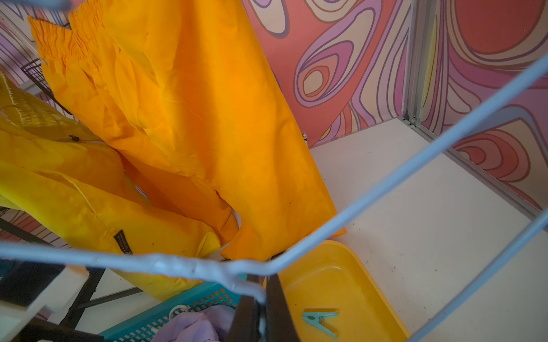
Operator: Does the camera see pixel x=256, y=114 from a shorter distance than pixel x=404, y=309?
Robot: Yep.
Operator: For pixel x=120, y=79 and pixel x=475, y=57, which is farther from the camera?
Robot: Pixel x=475, y=57 is farther.
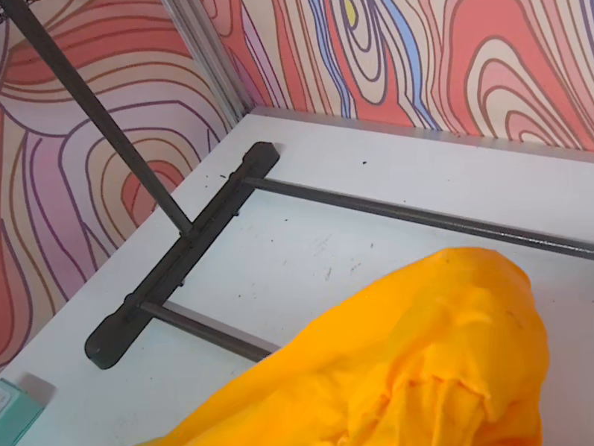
Operator: Does the camera see pixel x=493, y=212 from a shorter distance than pixel x=8, y=87?
Robot: Yep.
Operator: For pixel x=27, y=168 and pixel x=493, y=32, which is farther from the camera?
Robot: Pixel x=27, y=168 is farther.
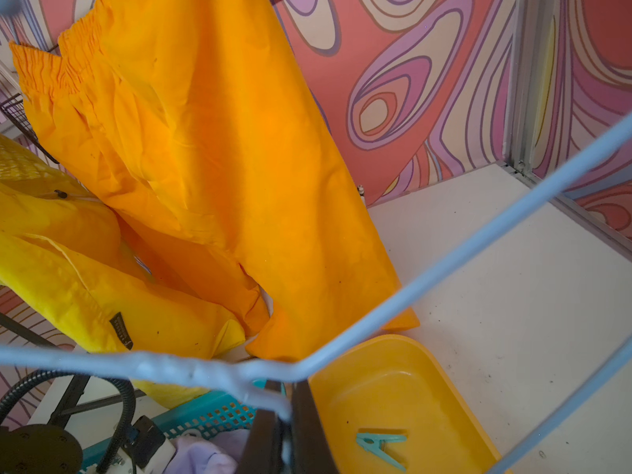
Operator: Does the camera see pixel x=117, y=148 from a shorter distance than pixel x=256, y=130?
Robot: Nope.
Operator: For pixel x=18, y=226 and pixel x=472, y=135, which is farther from the camera?
Robot: Pixel x=472, y=135 is farther.
